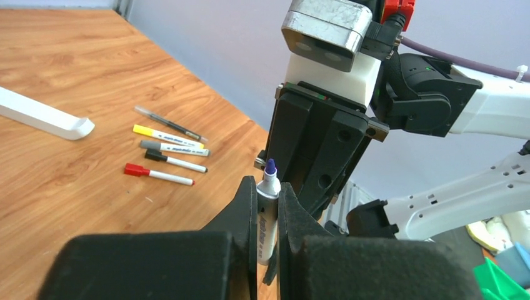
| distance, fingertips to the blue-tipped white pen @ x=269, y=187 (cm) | 2.7 |
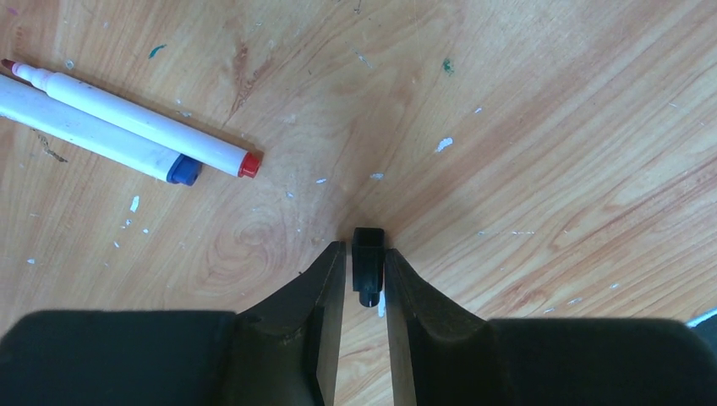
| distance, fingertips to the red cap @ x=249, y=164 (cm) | 5.6 |
